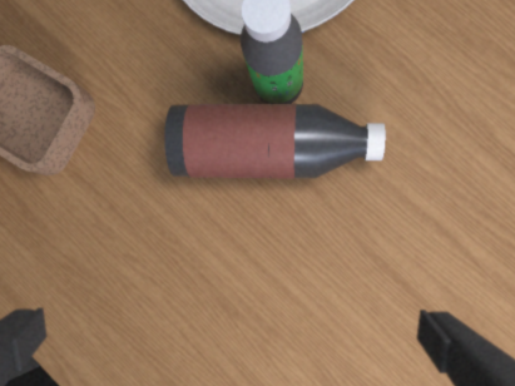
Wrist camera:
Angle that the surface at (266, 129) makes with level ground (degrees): 6
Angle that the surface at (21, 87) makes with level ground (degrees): 0
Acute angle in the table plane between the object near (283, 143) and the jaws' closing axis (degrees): 2
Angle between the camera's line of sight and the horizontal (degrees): 82
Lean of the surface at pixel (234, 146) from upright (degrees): 71
